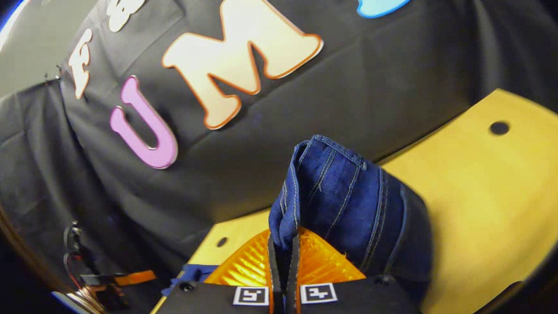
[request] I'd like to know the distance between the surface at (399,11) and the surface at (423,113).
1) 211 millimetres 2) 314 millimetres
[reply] 2
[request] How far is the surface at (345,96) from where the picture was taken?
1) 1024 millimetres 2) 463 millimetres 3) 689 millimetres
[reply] 2
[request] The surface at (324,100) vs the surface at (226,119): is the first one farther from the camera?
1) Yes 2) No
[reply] 2
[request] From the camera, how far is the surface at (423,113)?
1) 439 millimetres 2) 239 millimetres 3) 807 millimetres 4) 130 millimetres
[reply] 1
